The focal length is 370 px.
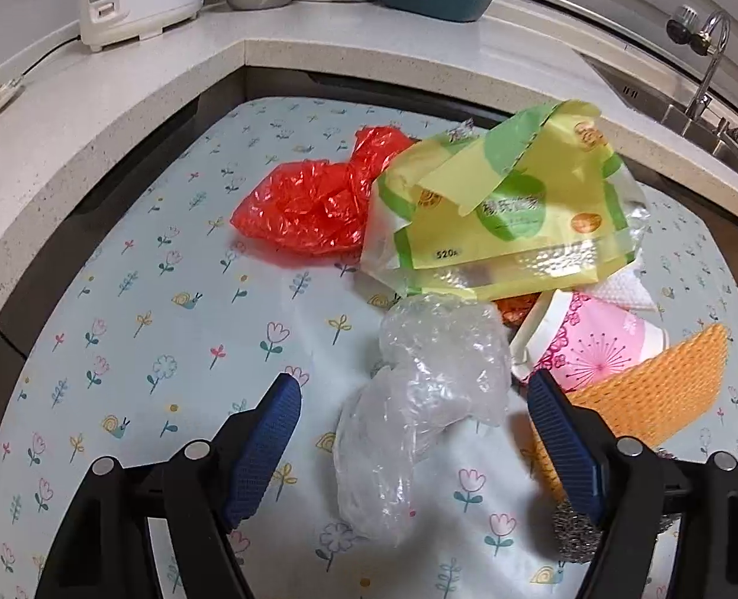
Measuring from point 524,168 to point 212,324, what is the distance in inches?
8.19

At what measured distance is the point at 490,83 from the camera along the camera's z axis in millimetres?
355

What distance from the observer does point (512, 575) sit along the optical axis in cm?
13.7

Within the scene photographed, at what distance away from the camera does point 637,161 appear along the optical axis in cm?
36.8

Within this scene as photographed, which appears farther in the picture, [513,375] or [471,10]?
[471,10]

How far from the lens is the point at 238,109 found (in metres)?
0.397

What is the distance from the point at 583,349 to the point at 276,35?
0.491 m

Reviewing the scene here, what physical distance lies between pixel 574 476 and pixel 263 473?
78mm

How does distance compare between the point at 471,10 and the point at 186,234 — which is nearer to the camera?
the point at 186,234

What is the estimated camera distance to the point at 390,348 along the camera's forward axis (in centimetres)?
16.3

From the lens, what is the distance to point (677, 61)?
1.917ft

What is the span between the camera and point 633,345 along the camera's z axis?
0.169 m

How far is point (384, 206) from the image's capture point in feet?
0.629

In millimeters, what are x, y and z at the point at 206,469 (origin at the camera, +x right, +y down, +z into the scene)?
(-38, 39, 71)

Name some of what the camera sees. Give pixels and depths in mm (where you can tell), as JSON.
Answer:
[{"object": "pink paper cup", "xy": [588, 342], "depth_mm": 179}, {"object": "crumpled red plastic bag", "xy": [310, 206], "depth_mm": 222}, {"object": "yellow-green snack bag", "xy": [505, 200], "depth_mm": 195}, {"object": "crumpled clear plastic bag", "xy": [422, 401]}]

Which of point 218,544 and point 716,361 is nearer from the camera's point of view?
point 218,544

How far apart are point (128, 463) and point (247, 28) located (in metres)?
0.543

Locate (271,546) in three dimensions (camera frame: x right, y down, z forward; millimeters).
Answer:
(-51, 121, 144)
